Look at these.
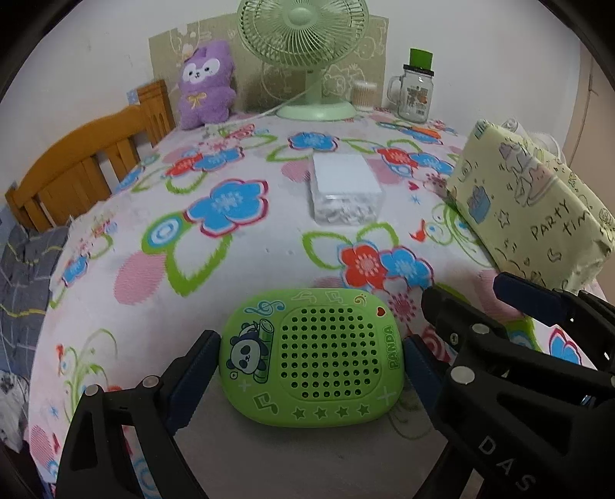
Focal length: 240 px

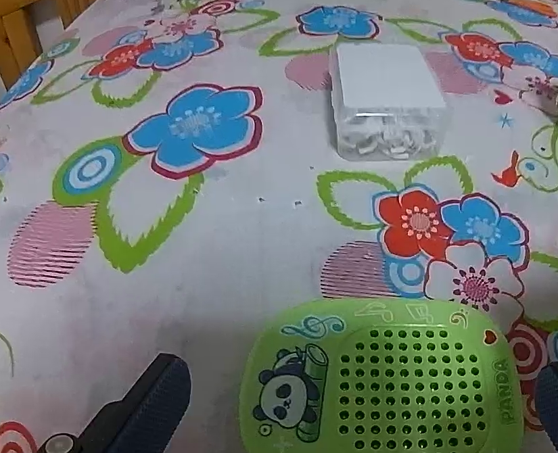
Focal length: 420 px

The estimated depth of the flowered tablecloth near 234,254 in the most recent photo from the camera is 0.172 m.
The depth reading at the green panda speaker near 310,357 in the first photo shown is 0.105 m.
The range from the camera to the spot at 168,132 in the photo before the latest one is 0.445 m.
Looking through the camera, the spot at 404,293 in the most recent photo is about 0.152 m away.
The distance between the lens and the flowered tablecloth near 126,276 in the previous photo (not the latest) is 0.155 m.
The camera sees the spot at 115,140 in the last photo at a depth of 0.238 m.
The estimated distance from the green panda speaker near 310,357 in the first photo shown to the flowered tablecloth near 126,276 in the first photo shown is 0.166 m.
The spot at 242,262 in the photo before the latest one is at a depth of 0.164 m.
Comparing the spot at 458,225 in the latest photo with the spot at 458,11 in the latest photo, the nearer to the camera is the spot at 458,225 in the latest photo.
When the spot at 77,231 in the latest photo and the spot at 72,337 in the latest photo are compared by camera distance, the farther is the spot at 77,231 in the latest photo.
